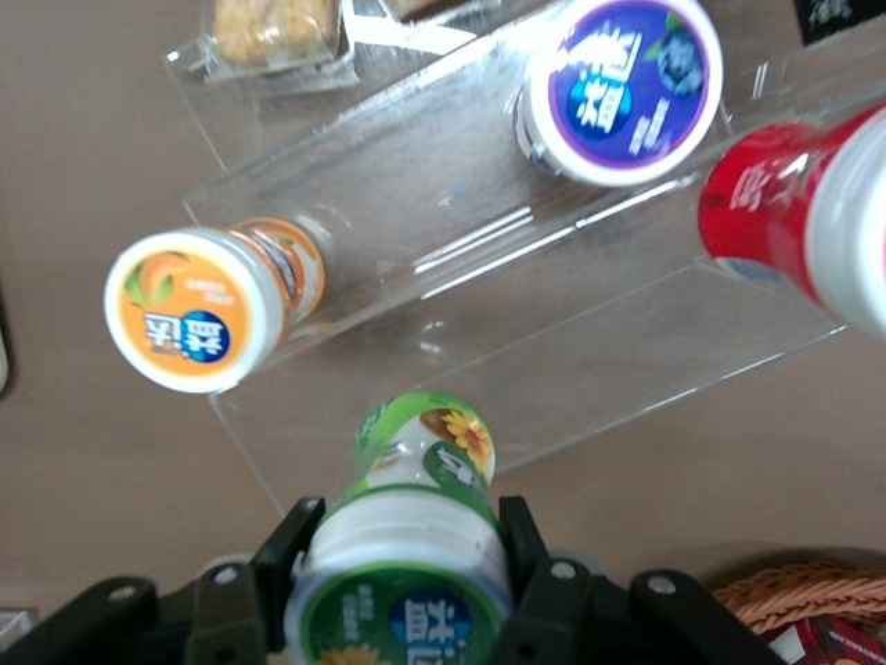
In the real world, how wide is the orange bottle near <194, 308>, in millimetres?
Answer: Somewhere near 54 millimetres.
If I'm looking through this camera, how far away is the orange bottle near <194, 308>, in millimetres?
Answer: About 172 millimetres from the camera.
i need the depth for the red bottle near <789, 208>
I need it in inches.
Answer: Looks like 4.9 inches.
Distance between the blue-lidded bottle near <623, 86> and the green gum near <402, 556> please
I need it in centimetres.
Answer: Around 13.5 centimetres, point to point.
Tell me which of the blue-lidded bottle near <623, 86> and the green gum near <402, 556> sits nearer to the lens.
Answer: The green gum sits closer.
